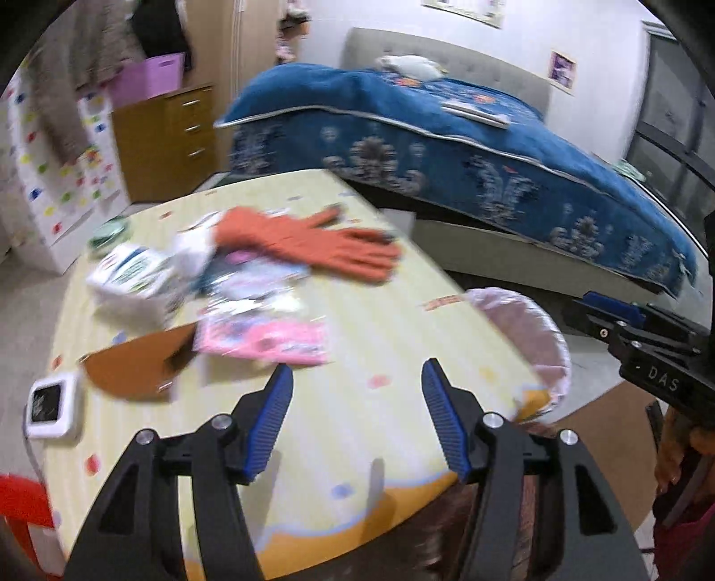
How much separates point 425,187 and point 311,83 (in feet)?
1.070

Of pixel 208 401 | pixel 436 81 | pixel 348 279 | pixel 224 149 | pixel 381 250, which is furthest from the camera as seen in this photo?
pixel 436 81

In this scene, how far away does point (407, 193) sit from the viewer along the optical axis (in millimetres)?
574

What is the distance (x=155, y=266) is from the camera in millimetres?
205

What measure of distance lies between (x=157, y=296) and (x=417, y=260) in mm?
256

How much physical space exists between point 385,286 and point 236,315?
137mm

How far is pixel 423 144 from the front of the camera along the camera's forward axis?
473 millimetres

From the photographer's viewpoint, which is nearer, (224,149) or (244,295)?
(244,295)

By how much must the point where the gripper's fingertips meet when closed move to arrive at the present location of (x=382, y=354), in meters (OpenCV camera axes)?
(0.020, 0.005, 0.076)

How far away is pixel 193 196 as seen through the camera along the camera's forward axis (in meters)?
0.357

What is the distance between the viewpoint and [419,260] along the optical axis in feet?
0.969

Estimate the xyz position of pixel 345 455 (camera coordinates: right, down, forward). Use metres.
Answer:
(-0.007, 0.095, 0.152)

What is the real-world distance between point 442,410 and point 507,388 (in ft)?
0.472

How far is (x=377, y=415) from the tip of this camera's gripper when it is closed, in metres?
0.060

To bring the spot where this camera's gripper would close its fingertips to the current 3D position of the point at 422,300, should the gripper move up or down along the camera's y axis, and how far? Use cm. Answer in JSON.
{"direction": "up", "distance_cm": 3.7}

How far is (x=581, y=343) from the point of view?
0.796m

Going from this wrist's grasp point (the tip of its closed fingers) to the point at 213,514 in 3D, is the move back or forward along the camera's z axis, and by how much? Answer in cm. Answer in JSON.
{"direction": "back", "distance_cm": 9.0}

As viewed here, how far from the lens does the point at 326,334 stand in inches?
8.41

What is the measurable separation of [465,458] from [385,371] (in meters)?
0.134

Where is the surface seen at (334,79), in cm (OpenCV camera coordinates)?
(-4.2, -42.9, 40.2)

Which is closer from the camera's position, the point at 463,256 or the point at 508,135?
the point at 508,135

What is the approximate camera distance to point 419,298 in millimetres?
252

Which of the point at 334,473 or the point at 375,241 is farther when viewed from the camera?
the point at 375,241

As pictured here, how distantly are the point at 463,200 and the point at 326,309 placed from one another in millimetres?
482

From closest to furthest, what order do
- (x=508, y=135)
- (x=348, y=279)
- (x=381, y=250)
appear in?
(x=348, y=279), (x=381, y=250), (x=508, y=135)

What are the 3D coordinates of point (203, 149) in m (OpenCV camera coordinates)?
(-0.836, -0.839, 1.168)

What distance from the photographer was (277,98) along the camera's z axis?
1.312 ft
